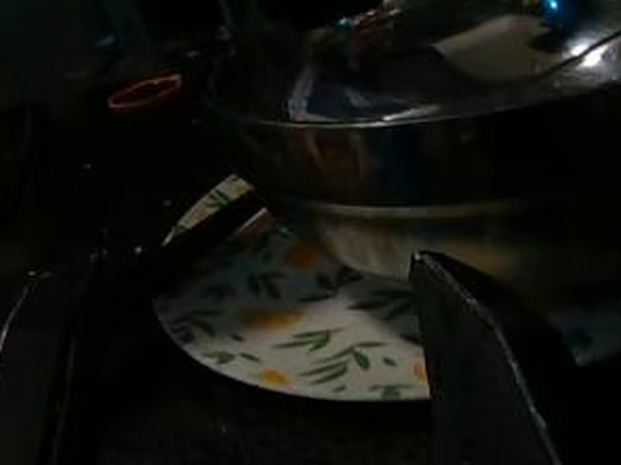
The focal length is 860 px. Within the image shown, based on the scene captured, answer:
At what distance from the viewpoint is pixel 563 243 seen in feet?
0.674

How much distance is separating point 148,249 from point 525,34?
0.518 ft

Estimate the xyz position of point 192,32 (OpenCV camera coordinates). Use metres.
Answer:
(-0.035, -0.059, 0.245)

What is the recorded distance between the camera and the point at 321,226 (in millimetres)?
224

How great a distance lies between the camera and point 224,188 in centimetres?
34.7

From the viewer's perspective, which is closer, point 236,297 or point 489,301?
point 489,301

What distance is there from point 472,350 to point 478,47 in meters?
0.221

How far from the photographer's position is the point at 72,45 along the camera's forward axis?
23.2cm

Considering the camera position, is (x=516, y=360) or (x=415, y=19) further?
(x=415, y=19)

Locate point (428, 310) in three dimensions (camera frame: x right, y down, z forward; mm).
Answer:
(14, 9, 108)

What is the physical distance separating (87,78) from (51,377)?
0.596 feet

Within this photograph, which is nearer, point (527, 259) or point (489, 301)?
point (489, 301)

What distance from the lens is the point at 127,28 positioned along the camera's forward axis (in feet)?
0.764

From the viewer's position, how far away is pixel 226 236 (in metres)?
0.310

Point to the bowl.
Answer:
[527, 81]

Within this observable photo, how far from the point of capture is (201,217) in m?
0.319

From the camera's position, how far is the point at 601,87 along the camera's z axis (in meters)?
0.181

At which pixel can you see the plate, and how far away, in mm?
(327, 310), 260 mm
